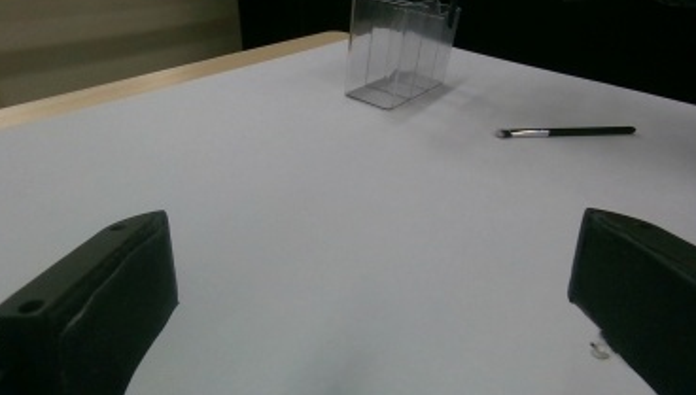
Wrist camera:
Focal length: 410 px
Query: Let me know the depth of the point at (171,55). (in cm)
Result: 159.6 centimetres.
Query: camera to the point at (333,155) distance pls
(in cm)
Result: 33.2 centimetres.
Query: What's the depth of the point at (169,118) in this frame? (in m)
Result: 0.361 metres.
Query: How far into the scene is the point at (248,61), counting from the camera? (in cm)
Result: 55.8 centimetres.
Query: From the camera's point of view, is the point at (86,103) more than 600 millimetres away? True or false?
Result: False.
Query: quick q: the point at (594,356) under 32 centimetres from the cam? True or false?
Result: True.
